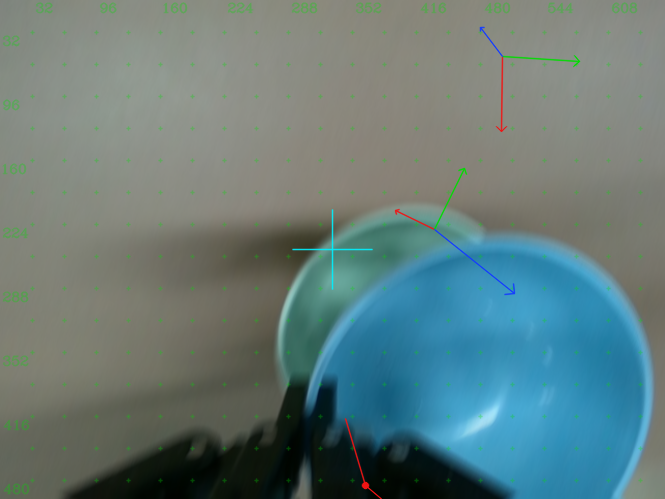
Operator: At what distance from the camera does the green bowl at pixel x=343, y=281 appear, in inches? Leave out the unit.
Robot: 9.3
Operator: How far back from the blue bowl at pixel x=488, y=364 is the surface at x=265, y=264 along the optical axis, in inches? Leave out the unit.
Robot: 2.9
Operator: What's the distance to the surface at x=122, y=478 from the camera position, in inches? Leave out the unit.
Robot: 3.8
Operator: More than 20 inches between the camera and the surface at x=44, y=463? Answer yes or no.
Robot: No
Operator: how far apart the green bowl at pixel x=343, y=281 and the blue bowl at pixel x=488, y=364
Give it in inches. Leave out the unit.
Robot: 3.7
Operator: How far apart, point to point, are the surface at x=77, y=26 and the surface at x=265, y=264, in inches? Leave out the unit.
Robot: 6.1
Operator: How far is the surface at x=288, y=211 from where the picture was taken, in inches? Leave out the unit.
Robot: 9.6
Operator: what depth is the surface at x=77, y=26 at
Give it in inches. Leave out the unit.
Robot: 7.8
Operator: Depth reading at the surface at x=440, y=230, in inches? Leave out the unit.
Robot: 8.8
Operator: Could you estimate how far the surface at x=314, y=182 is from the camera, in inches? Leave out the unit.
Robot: 9.6
